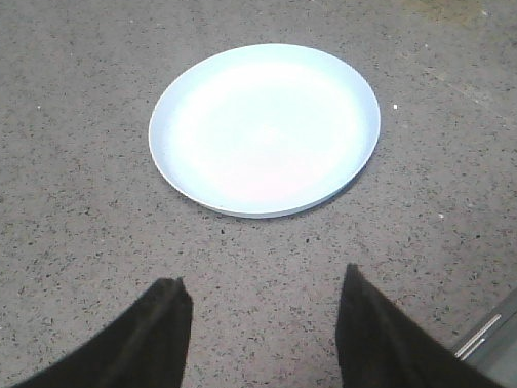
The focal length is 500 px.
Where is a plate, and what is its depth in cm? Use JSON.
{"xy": [265, 129], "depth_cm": 41.2}
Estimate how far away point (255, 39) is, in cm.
49.0
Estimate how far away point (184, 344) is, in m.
0.117
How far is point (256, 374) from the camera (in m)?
0.301
